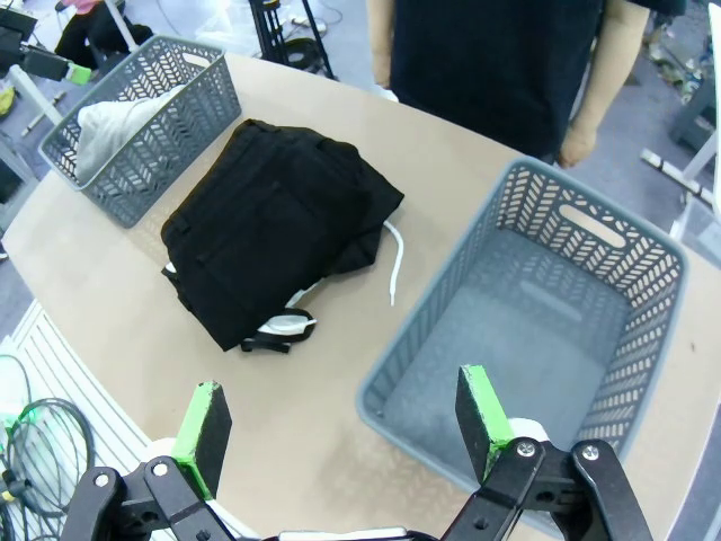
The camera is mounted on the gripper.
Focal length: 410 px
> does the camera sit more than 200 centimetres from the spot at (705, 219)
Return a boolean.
False
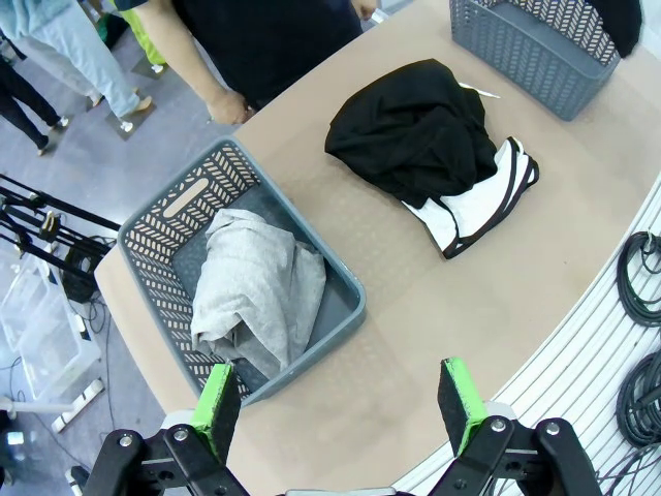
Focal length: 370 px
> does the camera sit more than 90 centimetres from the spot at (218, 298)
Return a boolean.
False
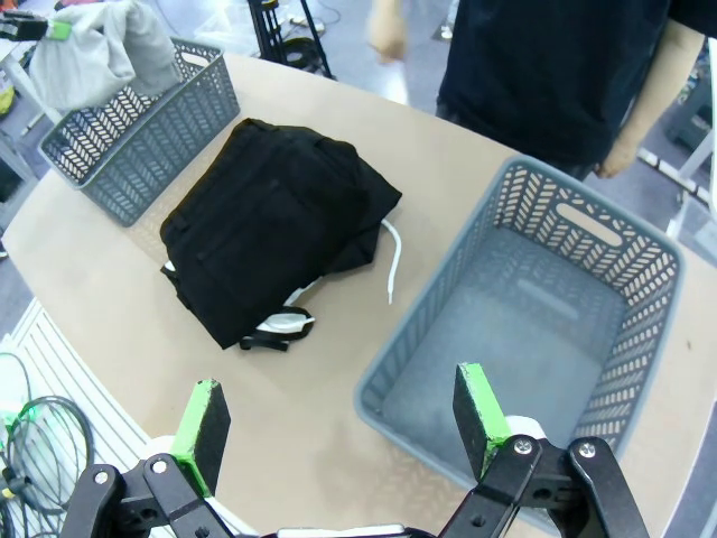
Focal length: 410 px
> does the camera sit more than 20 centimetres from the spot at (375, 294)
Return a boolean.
True
